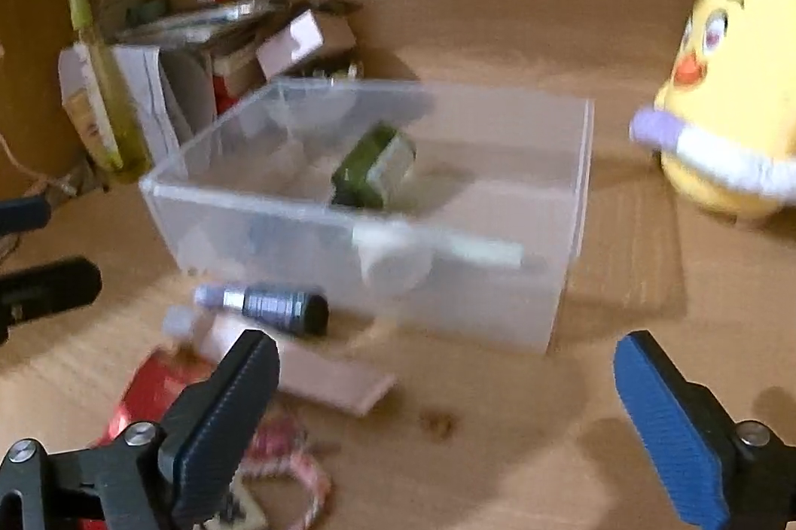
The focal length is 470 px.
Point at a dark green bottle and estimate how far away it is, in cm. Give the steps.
Pixel: (370, 175)
Opposite edges: (347, 155), (399, 185)
Size in pixels = √((399 − 347)² + (185 − 155)²) = 60 px
Physical size ≈ 4.2 cm
Distance = focal length × physical size ÷ size in pixels = 470 × 4.2 ÷ 60 = 32.9 cm
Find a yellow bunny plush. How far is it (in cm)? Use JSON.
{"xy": [742, 117], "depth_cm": 23.2}
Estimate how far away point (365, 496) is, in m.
0.17
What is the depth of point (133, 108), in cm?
38.6
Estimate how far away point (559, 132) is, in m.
0.32
